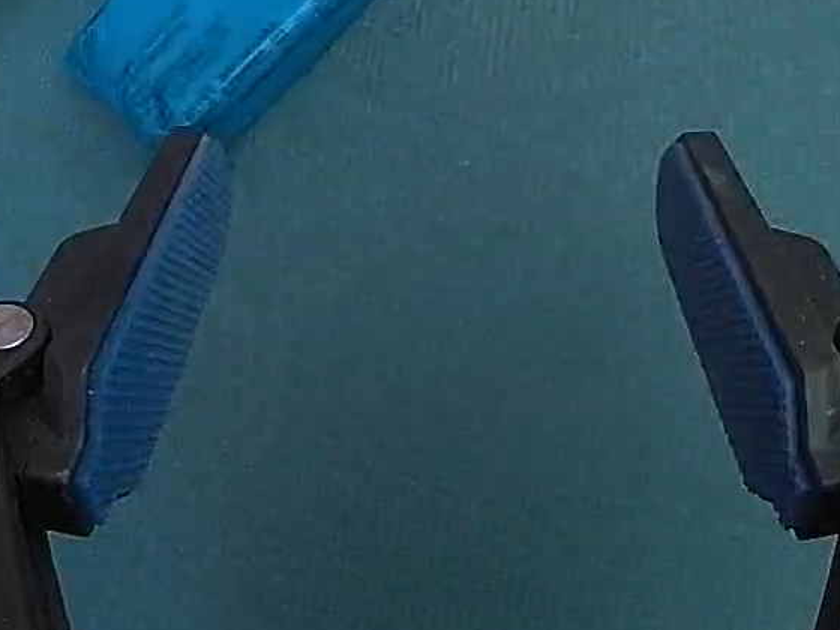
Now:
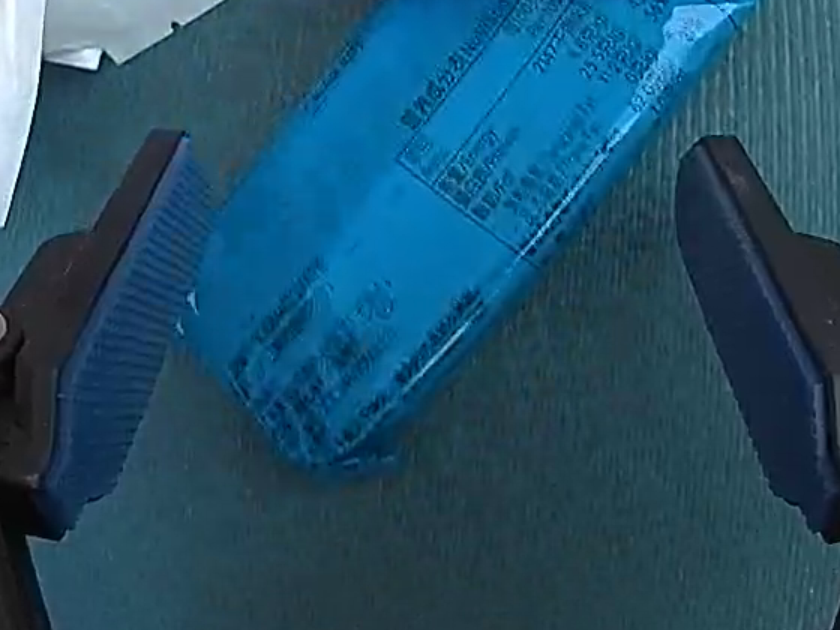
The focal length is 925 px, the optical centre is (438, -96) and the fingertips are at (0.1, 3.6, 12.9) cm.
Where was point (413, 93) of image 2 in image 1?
out of view
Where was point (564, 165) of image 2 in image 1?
out of view
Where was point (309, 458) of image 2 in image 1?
[160, 132]
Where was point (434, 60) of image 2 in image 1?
out of view
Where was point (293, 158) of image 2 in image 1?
out of view
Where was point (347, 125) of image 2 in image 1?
out of view
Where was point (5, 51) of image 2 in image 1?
out of view
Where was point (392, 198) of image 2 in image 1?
out of view
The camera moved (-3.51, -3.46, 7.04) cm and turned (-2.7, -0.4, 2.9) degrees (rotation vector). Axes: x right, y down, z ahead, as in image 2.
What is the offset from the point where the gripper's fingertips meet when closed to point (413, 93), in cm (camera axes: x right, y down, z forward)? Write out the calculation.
Match in image 1: out of view, so can't triangulate
Depth by eye: about 12.9 cm
Right of the camera = (x - centre x) * depth / focal length = (413 - 438) * 12.9 / 925 = -0.3 cm
Down from the camera = (y - centre y) * depth / focal length = (93 - (-96)) * 12.9 / 925 = 2.6 cm
Offset = (right, down, depth) - fingertips = (-0.3, 2.6, 12.9) - (0.1, 3.6, 12.9) = (-0.4, -1.0, 0.0) cm
Is that point where the fingertips would close? yes
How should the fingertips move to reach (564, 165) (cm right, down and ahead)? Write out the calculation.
Match in image 1: out of view, so can't triangulate
Depth by eye: about 12.1 cm
Right of the camera = (x - centre x) * depth / focal length = (564 - 438) * 12.1 / 925 = 1.6 cm
Down from the camera = (y - centre y) * depth / focal length = (165 - (-96)) * 12.1 / 925 = 3.4 cm
Offset = (right, down, depth) - fingertips = (1.6, 3.4, 12.1) - (0.1, 3.6, 12.9) = (1.5, -0.2, -0.8) cm
Is that point where the fingertips would close? yes
